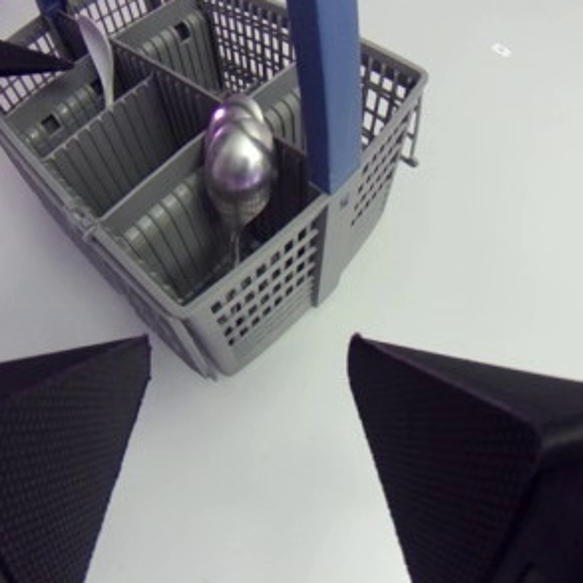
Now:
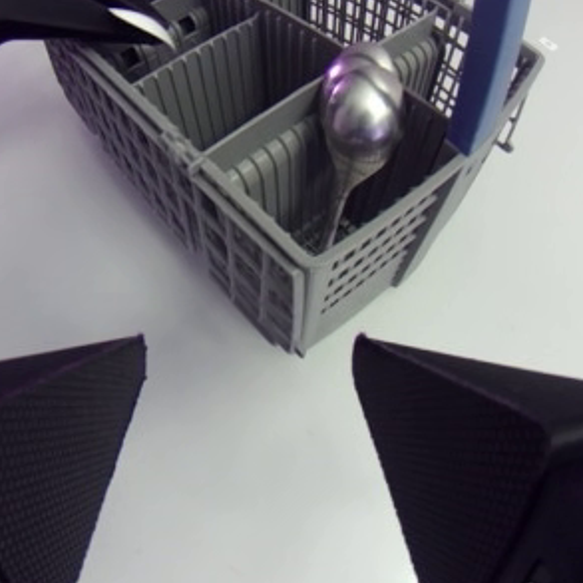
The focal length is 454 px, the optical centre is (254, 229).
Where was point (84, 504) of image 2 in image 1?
on the gripper
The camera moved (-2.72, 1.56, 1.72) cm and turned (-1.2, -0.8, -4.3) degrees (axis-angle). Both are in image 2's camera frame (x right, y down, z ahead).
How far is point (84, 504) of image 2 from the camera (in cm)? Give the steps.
In image 1: it moves with the camera, so can't triangulate
Depth ≈ 7.4 cm
